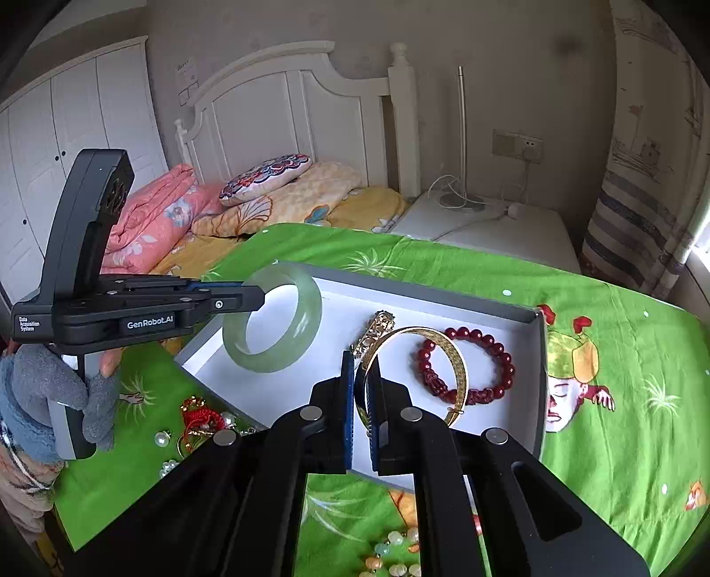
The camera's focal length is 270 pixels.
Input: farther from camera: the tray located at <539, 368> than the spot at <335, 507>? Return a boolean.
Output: True
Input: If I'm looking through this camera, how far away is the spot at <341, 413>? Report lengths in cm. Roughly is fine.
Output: 8 centimetres
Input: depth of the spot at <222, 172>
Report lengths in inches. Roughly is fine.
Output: 53 inches
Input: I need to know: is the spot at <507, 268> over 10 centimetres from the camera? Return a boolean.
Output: True
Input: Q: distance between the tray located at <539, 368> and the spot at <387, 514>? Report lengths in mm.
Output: 150 millimetres
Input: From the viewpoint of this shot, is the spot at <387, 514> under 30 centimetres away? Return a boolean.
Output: True
